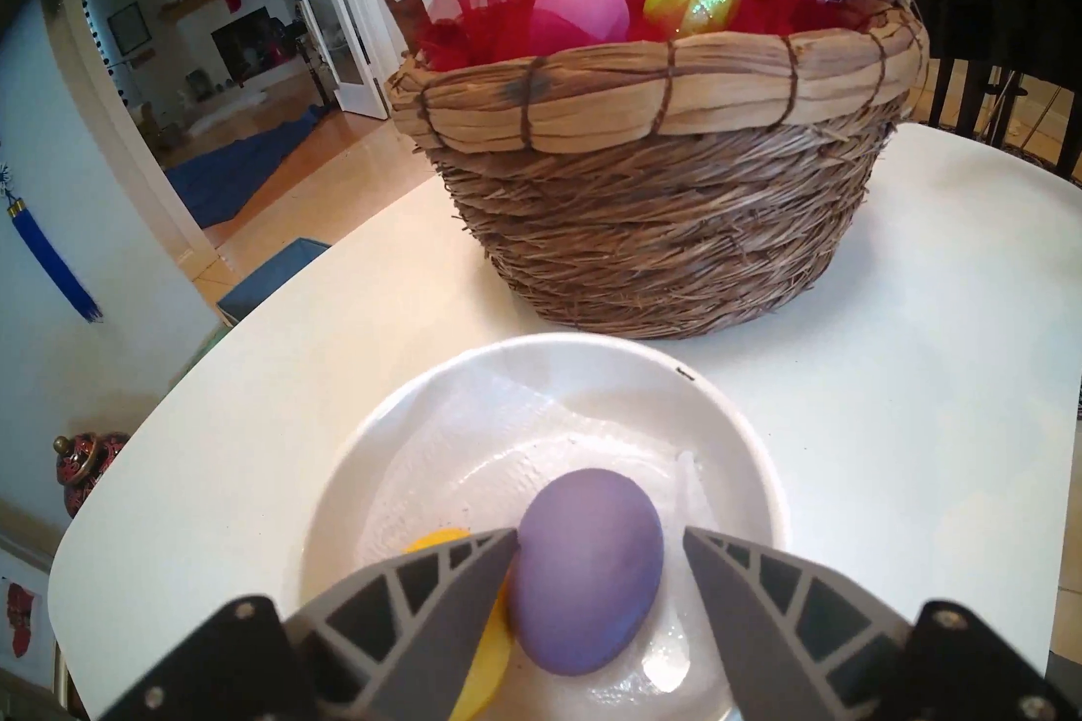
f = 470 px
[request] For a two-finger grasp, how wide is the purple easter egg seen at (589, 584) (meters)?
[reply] 0.038 meters
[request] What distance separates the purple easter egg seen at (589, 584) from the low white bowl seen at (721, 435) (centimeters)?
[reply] 6.0 centimeters
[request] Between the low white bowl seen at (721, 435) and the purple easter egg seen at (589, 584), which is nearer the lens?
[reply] The purple easter egg
